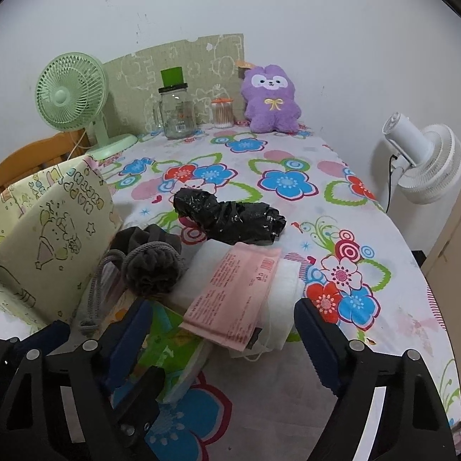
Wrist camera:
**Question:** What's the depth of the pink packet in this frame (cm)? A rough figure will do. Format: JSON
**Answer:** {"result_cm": 12}

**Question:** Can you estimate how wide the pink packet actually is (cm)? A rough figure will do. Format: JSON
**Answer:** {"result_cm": 4}

